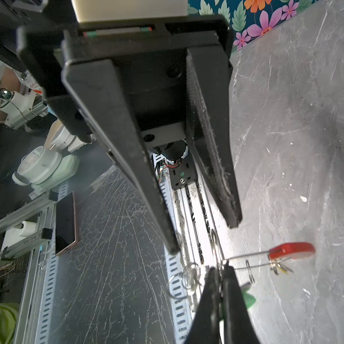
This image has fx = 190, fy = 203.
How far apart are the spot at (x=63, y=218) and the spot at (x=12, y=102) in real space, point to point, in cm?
75.9 cm

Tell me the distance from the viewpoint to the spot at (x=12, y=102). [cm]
113.8 cm

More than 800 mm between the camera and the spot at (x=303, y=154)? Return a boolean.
false

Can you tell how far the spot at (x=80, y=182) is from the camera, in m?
0.728 m

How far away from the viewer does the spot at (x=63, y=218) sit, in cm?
68.6 cm

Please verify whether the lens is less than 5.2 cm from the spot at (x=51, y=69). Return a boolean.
false

